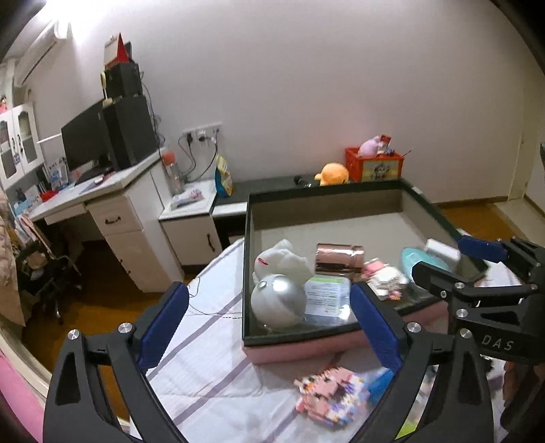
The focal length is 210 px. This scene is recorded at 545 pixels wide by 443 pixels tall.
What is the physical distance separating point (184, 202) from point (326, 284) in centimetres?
100.5

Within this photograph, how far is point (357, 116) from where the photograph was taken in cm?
107.1

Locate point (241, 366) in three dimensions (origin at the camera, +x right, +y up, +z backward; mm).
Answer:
(-24, -133, -164)

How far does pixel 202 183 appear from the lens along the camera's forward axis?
1.23m

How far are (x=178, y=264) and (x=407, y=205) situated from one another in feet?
3.85

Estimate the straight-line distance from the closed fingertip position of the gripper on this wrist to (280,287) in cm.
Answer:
2.2

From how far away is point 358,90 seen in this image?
0.97 meters

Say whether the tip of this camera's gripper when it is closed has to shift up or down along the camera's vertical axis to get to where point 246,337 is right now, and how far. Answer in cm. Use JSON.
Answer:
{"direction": "down", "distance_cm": 4.8}

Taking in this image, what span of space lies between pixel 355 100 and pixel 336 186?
105.9 cm

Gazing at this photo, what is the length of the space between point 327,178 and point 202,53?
3.261ft

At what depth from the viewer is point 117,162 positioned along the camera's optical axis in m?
0.84

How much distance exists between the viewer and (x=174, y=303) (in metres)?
0.09

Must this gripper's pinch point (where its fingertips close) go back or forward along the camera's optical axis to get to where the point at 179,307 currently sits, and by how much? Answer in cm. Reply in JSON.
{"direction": "back", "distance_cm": 3.8}

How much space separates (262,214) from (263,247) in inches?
2.28

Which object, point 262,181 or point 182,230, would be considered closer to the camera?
point 182,230

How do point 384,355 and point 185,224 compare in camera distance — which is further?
point 185,224

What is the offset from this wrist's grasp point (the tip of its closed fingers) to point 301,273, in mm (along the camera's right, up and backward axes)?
(28, -5, -35)

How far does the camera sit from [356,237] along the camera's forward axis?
29.0 cm

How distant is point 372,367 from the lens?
0.14 m

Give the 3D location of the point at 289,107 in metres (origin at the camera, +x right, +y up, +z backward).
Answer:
(0.125, 0.660, -1.049)

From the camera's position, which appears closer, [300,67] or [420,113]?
[300,67]

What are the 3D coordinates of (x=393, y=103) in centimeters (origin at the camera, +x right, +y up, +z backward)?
(81.1, 77.4, -99.9)

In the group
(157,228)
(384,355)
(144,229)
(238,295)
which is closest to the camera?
(384,355)

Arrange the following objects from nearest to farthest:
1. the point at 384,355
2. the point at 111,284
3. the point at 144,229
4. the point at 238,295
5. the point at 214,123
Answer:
the point at 384,355, the point at 238,295, the point at 144,229, the point at 214,123, the point at 111,284

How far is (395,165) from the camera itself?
102.7cm

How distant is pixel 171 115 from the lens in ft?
3.38

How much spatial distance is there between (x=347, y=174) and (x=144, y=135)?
110.8cm
